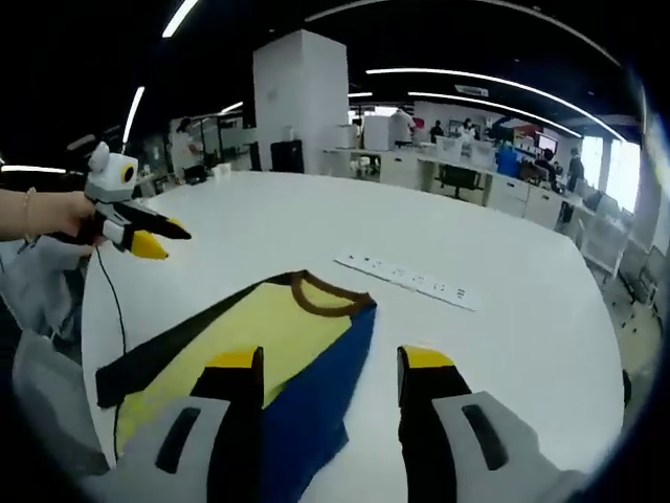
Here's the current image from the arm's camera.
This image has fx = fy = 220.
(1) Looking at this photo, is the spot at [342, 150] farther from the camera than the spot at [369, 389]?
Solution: Yes
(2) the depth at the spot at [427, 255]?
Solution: 0.45 m
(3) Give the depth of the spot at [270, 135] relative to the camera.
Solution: 2.85 m
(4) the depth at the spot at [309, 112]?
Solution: 2.42 m
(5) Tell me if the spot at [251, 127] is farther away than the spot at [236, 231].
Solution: Yes
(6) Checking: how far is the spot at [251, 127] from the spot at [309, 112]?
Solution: 1.19 m
